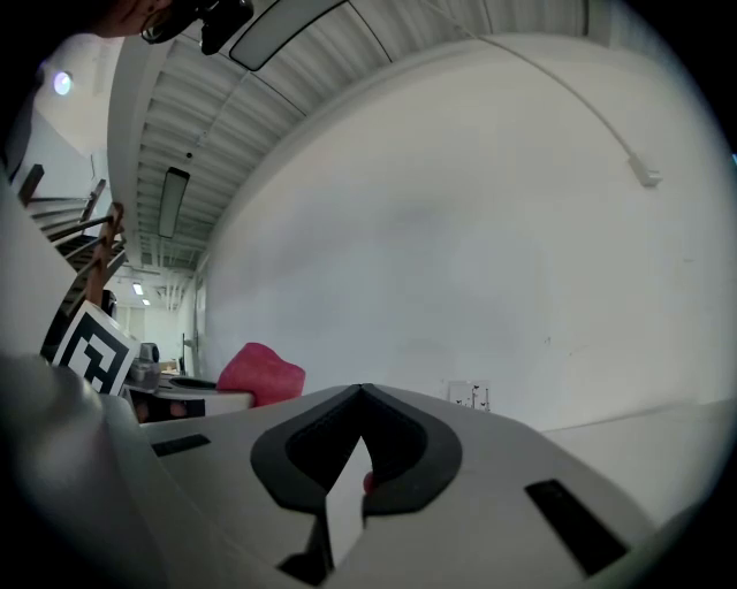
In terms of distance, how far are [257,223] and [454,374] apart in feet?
3.675

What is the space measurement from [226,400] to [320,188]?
28.01 inches

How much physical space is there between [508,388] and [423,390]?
0.194 meters

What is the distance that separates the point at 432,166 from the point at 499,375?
54.7cm

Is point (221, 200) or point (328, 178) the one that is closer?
point (328, 178)

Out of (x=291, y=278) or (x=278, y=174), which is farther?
(x=278, y=174)

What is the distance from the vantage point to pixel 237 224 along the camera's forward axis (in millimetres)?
1018

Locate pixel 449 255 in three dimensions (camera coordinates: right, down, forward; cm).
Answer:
(18.7, -9.4, 37.8)

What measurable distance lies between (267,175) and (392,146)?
860 millimetres

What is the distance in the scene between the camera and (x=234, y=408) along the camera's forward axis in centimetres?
11.8

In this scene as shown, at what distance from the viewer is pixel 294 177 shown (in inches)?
27.81

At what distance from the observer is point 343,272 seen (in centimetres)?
51.7

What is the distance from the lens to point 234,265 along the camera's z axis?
0.957 meters

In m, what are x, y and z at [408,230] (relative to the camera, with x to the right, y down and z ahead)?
(0.102, -0.170, 0.429)

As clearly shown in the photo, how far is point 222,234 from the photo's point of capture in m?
1.210

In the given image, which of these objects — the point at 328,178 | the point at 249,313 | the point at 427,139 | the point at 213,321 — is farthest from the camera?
the point at 213,321

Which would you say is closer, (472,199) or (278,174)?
(472,199)

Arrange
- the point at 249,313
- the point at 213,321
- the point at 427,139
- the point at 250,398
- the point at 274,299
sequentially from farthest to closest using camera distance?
the point at 213,321 → the point at 249,313 → the point at 274,299 → the point at 427,139 → the point at 250,398

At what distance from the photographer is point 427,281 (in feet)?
1.310

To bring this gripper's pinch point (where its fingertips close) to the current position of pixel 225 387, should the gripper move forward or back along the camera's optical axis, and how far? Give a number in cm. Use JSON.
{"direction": "forward", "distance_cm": 2.7}

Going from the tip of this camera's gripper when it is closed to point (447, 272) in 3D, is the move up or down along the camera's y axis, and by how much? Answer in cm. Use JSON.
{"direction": "up", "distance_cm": 10.9}

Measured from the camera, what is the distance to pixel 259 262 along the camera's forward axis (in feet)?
2.545

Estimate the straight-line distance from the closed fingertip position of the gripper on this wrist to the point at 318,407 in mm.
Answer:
37

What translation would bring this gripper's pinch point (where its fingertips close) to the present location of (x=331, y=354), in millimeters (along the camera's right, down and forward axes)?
(-111, 130, 414)

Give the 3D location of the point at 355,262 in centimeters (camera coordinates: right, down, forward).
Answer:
(-4.0, -9.7, 50.0)

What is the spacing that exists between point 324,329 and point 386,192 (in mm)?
459

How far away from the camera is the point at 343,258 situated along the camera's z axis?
52.1cm
